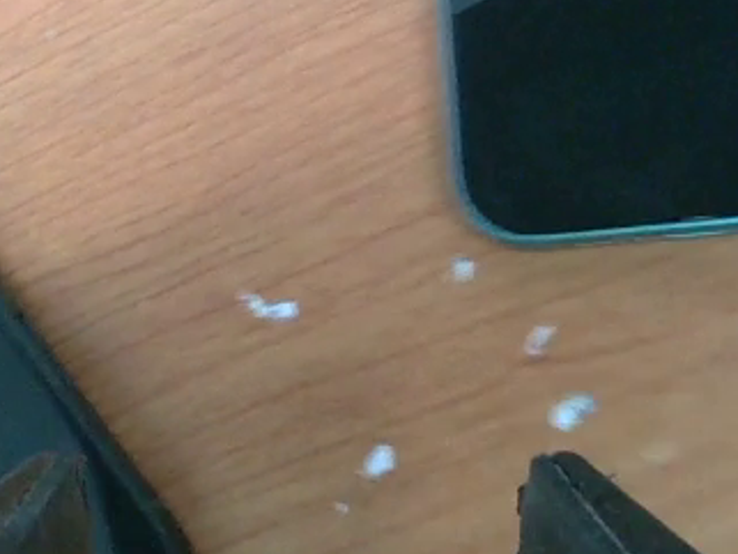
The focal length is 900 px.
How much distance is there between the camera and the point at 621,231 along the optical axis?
0.454 ft

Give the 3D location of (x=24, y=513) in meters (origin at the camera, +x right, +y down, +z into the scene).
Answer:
(-0.029, 0.020, 0.077)

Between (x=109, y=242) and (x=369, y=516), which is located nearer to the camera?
(x=369, y=516)

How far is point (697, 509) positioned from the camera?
0.134 m

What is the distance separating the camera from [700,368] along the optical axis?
0.137m

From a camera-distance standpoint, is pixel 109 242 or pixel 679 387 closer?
pixel 679 387

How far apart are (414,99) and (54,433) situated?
0.084 m

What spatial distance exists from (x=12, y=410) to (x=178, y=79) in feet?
0.223

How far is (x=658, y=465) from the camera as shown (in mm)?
136

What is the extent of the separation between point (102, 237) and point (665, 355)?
99 mm

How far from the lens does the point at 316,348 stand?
0.498 feet

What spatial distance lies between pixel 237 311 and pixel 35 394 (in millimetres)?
38

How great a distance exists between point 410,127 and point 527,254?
3.0 centimetres

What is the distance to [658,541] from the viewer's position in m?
0.075

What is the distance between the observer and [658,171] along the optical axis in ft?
0.453

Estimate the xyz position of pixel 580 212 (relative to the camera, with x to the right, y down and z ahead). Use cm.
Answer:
(3.2, -1.0, 14.0)

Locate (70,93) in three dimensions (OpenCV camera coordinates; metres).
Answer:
(-0.060, -0.037, 0.175)

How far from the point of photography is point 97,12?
0.583ft

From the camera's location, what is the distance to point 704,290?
13.9 centimetres

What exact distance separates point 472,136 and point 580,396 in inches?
1.71
